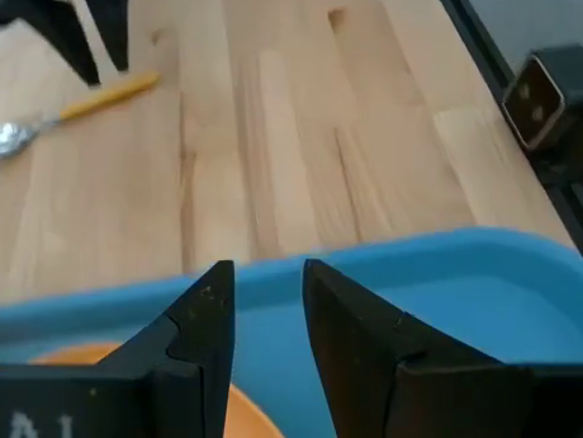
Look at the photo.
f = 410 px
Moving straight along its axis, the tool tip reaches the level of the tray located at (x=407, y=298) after 11.0cm.
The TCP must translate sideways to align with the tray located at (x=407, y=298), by 9.1cm to the right.
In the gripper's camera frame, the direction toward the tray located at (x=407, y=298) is down.
